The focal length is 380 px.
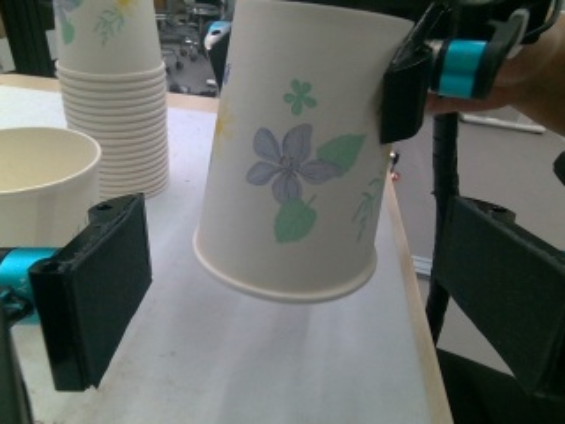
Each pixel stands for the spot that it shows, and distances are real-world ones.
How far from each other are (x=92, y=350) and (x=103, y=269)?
0.015 m

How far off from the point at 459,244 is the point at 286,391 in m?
0.116

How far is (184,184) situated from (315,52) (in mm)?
240

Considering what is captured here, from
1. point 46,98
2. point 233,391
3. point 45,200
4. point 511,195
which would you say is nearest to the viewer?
point 45,200

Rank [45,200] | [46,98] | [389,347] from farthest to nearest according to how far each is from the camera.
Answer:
1. [46,98]
2. [389,347]
3. [45,200]

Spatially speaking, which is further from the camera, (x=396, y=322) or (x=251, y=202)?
(x=396, y=322)

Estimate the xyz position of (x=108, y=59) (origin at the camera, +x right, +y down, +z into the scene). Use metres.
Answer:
(-0.109, -0.095, 0.232)

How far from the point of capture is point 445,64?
10.5 cm

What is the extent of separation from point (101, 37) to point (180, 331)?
0.180 metres

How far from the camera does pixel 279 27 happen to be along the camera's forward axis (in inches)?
3.89

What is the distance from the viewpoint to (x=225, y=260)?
12.3cm

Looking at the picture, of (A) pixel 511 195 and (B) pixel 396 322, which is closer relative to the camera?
(B) pixel 396 322

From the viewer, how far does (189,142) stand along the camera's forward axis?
39.2cm

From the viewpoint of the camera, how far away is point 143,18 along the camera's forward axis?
0.237 meters

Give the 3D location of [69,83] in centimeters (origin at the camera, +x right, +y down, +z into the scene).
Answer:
(-13.9, -8.3, 24.0)

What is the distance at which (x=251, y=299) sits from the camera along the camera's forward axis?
21.9 centimetres

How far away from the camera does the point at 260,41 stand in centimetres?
10.2

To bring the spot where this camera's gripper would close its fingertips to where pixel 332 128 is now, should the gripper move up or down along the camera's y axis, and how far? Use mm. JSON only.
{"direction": "up", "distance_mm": 30}

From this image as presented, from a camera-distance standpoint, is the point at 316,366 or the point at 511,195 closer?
the point at 316,366

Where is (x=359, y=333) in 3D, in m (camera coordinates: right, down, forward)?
(0.041, 0.065, 0.209)

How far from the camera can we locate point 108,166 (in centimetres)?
26.7

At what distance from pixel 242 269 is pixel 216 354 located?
0.086m

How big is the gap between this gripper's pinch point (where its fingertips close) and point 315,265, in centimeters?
1.2

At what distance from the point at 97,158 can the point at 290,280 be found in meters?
0.114

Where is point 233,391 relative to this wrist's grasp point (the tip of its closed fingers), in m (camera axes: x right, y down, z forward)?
(-0.025, 0.073, 0.057)

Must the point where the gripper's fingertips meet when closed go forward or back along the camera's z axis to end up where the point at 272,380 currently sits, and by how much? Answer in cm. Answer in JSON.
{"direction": "forward", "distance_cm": 6.4}

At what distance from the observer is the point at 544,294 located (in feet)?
0.230
